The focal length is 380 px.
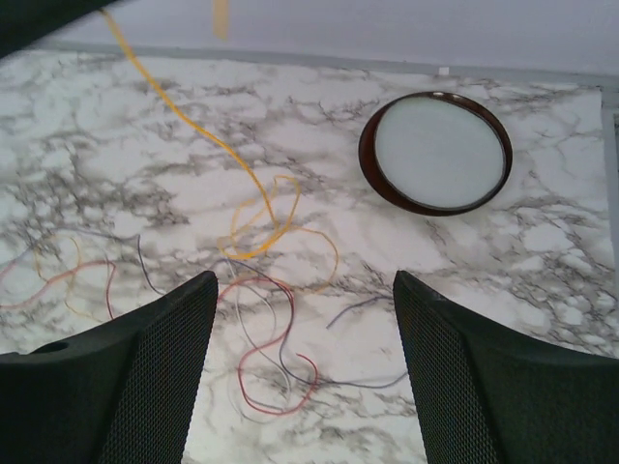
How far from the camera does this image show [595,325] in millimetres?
433

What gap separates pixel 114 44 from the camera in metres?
0.732

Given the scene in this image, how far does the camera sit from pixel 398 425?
0.419 metres

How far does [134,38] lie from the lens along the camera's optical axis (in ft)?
2.389

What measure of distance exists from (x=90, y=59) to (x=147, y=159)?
0.291 m

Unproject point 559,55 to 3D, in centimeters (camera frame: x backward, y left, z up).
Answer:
(-57.0, -37.7, 27.1)

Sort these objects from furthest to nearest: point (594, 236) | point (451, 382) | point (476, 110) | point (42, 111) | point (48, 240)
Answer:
point (42, 111) → point (48, 240) → point (476, 110) → point (594, 236) → point (451, 382)

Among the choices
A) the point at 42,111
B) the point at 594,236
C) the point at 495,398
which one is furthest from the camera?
the point at 42,111

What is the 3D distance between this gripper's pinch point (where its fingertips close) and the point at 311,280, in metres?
0.351

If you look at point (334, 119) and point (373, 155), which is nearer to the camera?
point (373, 155)

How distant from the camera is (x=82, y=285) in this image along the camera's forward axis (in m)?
0.536

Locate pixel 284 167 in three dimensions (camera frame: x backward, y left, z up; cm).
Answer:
(-57.0, 4.0, 9.9)

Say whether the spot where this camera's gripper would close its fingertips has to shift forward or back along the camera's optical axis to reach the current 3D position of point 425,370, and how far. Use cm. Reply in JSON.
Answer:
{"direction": "back", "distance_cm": 3.7}

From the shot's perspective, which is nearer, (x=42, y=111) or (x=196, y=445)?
(x=196, y=445)

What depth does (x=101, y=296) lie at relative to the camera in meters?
0.526

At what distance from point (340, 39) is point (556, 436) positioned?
0.679m

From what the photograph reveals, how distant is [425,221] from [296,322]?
0.215 metres

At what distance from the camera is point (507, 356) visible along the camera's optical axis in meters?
0.068

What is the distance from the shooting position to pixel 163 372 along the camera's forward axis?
0.317 ft

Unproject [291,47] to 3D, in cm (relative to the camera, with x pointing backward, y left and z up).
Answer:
(-67.0, 3.5, 33.0)

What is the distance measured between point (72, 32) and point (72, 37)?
1.0cm

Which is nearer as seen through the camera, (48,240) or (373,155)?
(373,155)

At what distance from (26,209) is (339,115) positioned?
52.2cm

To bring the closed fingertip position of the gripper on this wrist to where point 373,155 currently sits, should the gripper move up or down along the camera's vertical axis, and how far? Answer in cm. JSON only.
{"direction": "up", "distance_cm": 12.8}

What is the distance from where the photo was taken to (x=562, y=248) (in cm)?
47.1

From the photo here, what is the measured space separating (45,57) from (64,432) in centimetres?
91.7

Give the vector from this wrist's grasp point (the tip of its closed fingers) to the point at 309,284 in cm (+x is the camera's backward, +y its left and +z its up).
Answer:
(-34.7, -0.4, -4.8)
